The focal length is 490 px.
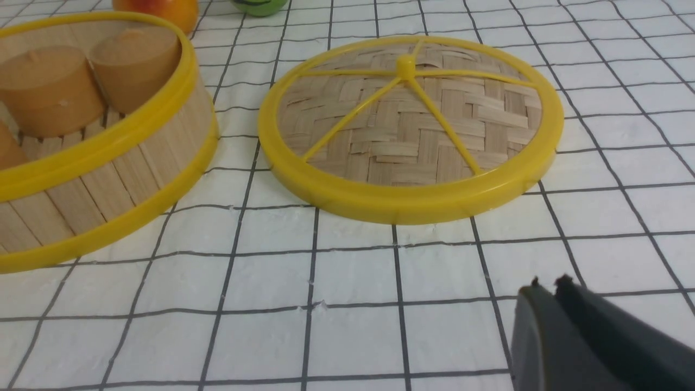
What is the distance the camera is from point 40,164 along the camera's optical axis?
26.6 centimetres

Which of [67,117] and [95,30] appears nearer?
[67,117]

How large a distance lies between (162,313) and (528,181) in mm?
231

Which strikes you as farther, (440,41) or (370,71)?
(440,41)

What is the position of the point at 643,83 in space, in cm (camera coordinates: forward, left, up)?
(39.6, -22.8, 9.7)

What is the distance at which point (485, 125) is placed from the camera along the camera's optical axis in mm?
328

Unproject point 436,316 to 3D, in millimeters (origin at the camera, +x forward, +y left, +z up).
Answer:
(258, -41, -59)

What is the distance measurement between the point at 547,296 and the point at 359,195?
0.21 m

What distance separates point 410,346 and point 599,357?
168mm

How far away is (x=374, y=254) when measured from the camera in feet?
0.95

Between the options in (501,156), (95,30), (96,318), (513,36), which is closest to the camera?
(96,318)

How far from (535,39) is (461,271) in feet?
0.94

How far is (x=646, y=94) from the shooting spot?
1.266 ft

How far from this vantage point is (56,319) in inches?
10.82

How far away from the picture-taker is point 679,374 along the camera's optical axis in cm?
7.9

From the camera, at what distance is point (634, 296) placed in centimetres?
25.7

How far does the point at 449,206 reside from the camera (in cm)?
29.6

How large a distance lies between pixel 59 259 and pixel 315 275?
0.527 ft

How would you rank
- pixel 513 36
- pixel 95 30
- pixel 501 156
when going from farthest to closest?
1. pixel 513 36
2. pixel 95 30
3. pixel 501 156

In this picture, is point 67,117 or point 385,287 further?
point 67,117

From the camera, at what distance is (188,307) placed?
0.898ft

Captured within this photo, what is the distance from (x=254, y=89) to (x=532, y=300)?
1.248ft

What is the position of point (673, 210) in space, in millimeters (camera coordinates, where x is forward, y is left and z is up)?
(297, -189, -4)
